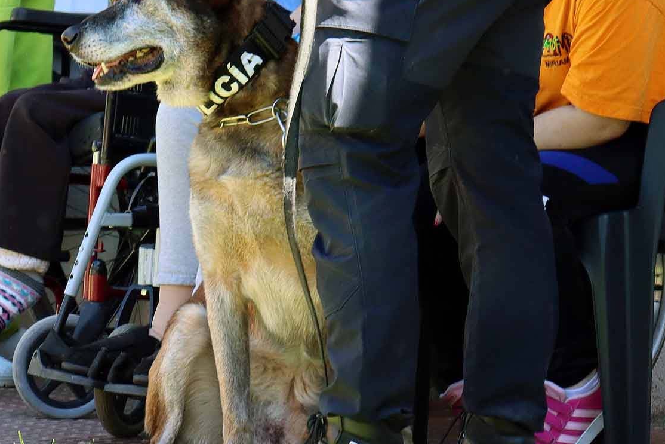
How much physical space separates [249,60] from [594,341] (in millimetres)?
1151

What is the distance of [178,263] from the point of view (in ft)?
23.6

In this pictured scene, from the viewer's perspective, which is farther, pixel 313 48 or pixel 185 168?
pixel 185 168

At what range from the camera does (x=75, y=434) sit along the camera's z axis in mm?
7504

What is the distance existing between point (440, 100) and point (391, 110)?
419mm

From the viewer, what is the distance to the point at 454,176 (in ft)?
15.9

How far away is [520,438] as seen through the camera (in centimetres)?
479

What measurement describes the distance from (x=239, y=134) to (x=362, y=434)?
166 centimetres

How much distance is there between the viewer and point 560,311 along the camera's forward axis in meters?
6.46

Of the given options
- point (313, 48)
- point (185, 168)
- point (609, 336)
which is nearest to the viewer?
point (313, 48)

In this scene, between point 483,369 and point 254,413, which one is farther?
point 254,413

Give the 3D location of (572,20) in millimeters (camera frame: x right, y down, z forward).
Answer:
(592, -499, 6042)

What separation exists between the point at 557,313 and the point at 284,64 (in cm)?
152

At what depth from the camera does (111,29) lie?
21.7 ft

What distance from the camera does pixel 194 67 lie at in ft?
20.7

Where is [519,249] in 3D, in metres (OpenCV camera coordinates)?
(0.36, 0.05, 4.74)

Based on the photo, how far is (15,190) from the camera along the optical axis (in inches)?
319

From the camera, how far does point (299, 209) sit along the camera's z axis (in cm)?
587

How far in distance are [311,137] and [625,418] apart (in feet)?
4.80

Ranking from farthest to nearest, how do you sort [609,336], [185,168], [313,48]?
[185,168] > [609,336] > [313,48]

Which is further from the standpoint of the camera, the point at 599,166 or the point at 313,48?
the point at 599,166

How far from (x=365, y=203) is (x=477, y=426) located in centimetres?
58

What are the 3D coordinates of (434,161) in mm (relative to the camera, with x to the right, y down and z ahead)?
(207, -124, 4972)
